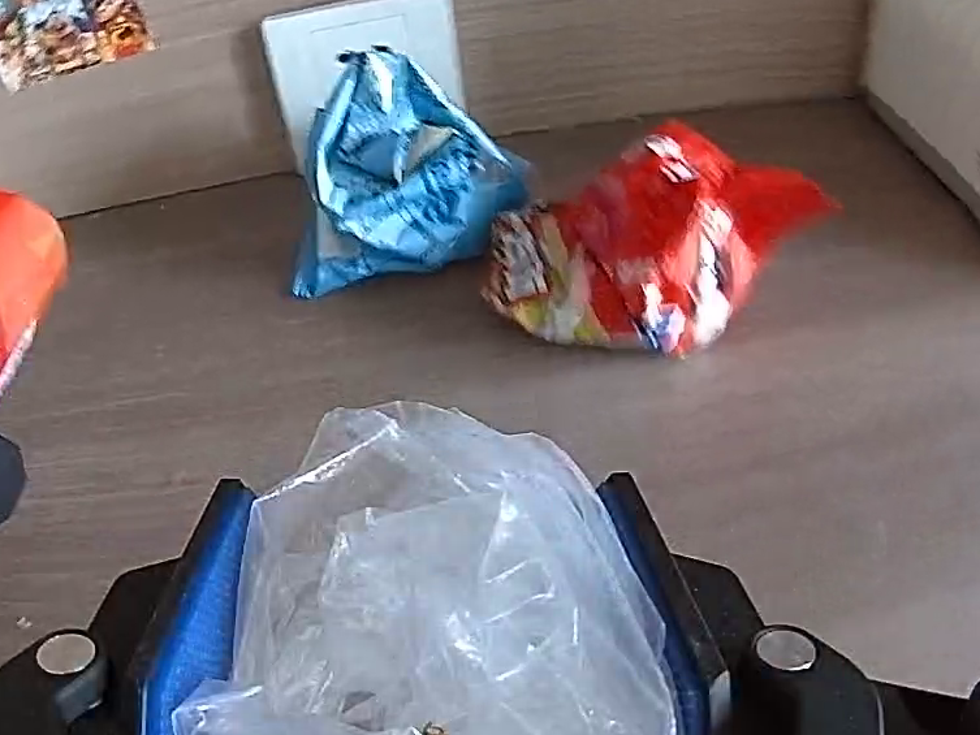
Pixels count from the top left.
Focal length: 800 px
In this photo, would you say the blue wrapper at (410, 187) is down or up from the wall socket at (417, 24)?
down

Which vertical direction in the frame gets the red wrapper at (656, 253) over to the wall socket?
up

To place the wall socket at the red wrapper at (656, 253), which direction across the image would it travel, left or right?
right

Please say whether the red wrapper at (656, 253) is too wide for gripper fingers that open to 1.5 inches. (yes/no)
yes

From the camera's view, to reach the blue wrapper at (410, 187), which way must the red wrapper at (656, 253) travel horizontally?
left

